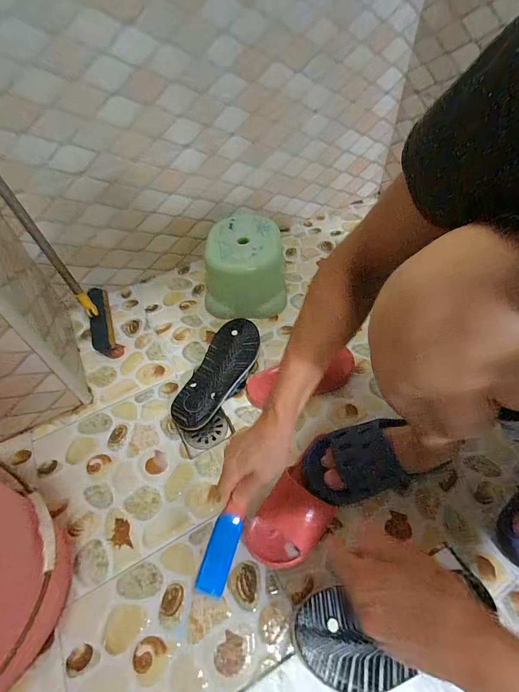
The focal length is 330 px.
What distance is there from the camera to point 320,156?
93.7 centimetres

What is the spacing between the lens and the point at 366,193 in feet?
3.67

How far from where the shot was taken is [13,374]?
0.56m

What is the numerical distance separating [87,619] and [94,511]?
146mm

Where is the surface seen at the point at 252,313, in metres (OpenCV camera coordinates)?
(-0.016, -0.078, 0.795)

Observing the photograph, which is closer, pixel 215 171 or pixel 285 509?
pixel 285 509

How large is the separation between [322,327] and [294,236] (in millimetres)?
698

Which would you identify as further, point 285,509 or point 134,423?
point 134,423

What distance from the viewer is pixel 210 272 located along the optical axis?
2.594 ft

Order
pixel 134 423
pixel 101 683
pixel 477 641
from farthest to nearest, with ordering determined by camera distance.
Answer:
pixel 134 423, pixel 101 683, pixel 477 641

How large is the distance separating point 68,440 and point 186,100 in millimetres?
729

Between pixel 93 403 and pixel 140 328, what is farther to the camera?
pixel 140 328

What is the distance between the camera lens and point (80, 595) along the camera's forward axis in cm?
48.9

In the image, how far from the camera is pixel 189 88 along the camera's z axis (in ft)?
2.15

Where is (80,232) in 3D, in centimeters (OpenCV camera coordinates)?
(-41.3, -26.2, 76.3)

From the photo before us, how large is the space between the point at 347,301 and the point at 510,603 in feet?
1.60

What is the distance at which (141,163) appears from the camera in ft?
2.39

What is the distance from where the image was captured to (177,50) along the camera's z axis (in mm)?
638

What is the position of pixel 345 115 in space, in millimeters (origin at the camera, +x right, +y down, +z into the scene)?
(228, -613, 880)

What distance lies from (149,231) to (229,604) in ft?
2.61

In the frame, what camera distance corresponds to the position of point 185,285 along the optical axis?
90.5 cm

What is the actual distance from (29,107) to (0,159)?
10.6 centimetres

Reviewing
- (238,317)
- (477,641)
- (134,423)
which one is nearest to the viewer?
(477,641)
